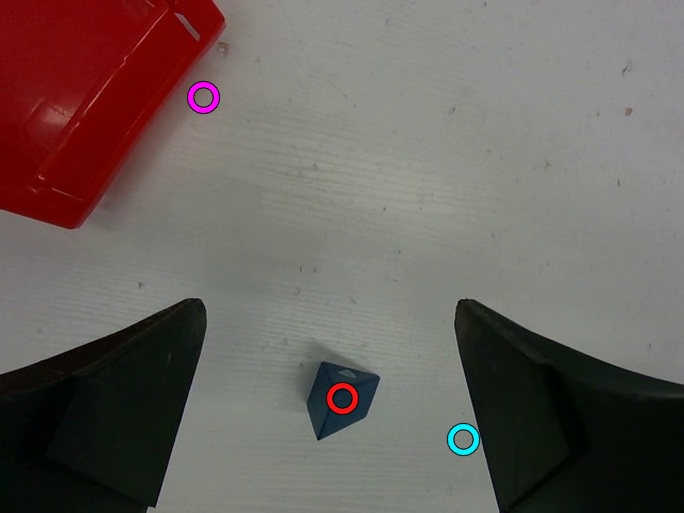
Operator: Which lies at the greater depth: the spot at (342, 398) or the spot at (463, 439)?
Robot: The spot at (463, 439).
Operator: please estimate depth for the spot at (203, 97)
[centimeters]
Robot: ~21.5cm.
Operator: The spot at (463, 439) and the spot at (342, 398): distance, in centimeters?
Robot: ~11.7cm.
